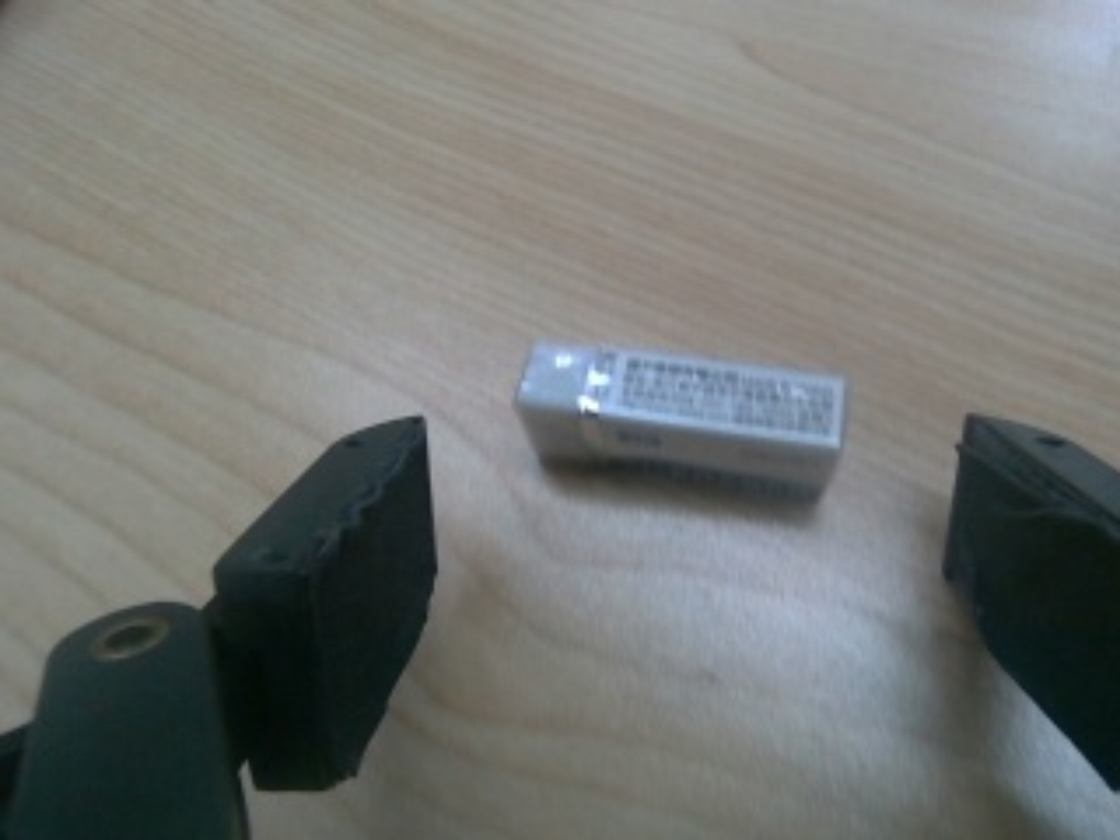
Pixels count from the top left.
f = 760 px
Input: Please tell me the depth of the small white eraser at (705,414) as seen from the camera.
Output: 9.8 cm
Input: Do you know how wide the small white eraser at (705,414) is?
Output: 1.5 cm
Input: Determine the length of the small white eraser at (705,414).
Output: 4.2 cm
